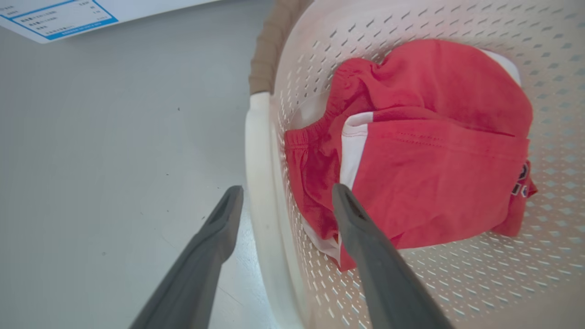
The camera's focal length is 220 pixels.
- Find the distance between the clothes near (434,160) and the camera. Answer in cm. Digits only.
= 16.7
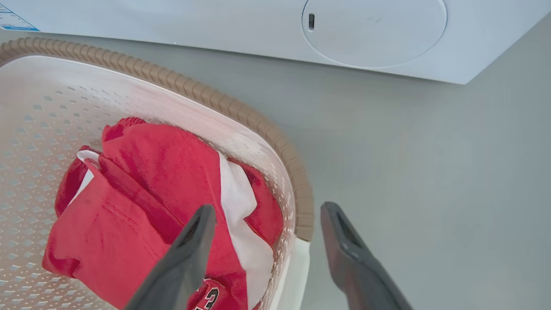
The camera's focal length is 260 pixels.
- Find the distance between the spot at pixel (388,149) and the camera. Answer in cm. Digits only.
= 27.0
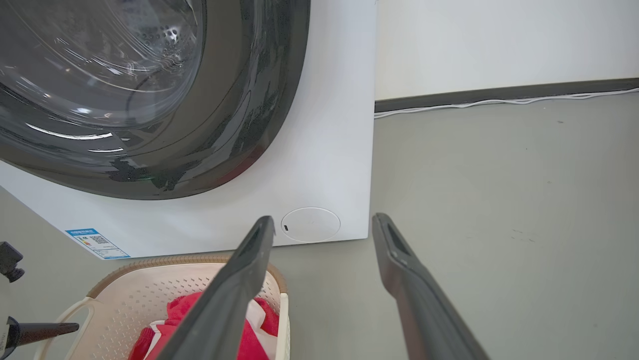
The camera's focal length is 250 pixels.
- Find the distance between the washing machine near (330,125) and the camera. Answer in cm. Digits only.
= 32.5
